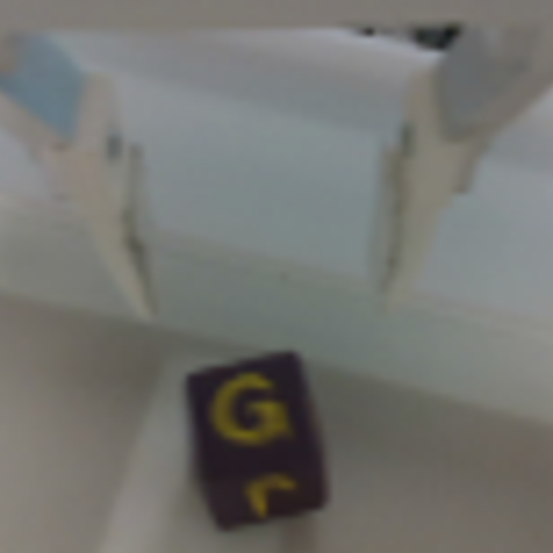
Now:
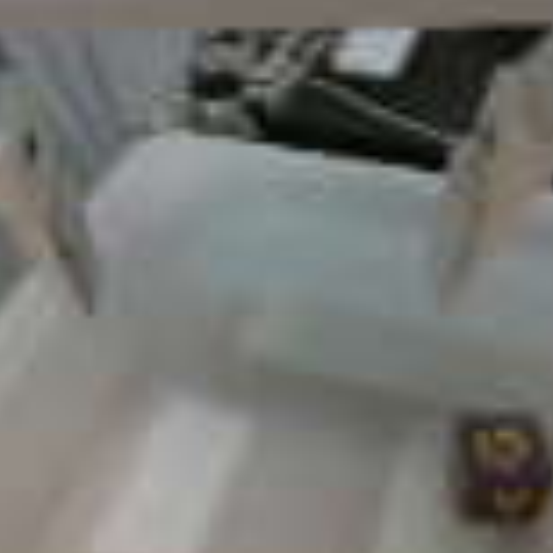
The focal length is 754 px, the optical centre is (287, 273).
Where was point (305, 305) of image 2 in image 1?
[24, 204]
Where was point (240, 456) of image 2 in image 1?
out of view
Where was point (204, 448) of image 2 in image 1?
out of view
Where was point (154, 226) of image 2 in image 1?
out of view
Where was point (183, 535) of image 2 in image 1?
out of view
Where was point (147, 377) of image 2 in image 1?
out of view
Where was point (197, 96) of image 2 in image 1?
out of view
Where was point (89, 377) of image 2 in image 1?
out of view
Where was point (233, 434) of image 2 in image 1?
out of view
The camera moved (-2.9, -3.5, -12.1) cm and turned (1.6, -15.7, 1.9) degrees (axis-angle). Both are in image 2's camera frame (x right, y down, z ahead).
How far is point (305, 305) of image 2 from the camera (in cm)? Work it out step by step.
Match in image 1: (24, 204)
Lens distortion: small
With the camera's turn undone = (24, 204) rotated by (-1.6, 15.7, -1.9) degrees = (239, 233)
Parallax in y = 233 - 305 = -72 px
Pixels from centre = 233 - 273 = -40 px
Depth = (focal length · move down - pixels from centre · move ahead) / parallax = (754 · (-3.5) - (-40) · (-12.1)) / (-72) = (-2639 - 484) / (-72) = -3123 / (-72) = 43.4 cm
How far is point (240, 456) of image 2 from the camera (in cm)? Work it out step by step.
Match in image 1: out of view, so can't triangulate
Depth ≈ 37.6 cm
